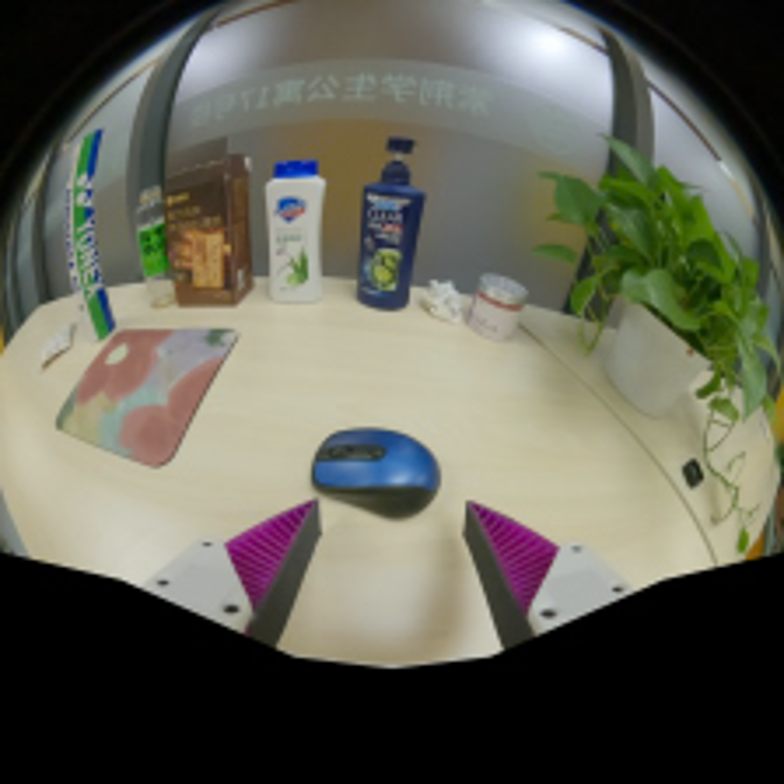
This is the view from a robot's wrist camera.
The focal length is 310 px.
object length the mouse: 88 millimeters
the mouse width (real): 54 millimeters
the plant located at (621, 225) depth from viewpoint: 201 millimeters
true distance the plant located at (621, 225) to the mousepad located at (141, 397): 528 millimeters
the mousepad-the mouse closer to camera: the mouse
